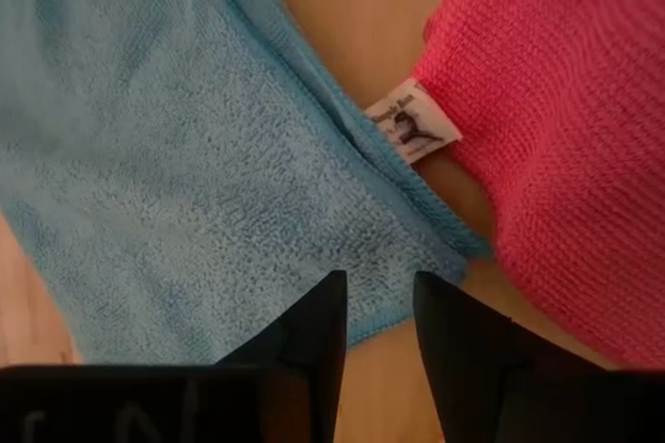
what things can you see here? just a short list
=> blue cloth, pinkish-red knit fabric item with a tag, black gripper fingers, wooden surface
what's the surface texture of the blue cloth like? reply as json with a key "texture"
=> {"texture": "fuzzy, looped terry-like pile"}
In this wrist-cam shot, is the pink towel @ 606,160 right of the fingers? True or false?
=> True.
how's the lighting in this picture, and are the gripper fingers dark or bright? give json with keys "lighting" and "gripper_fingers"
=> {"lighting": "dim", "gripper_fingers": "dark"}
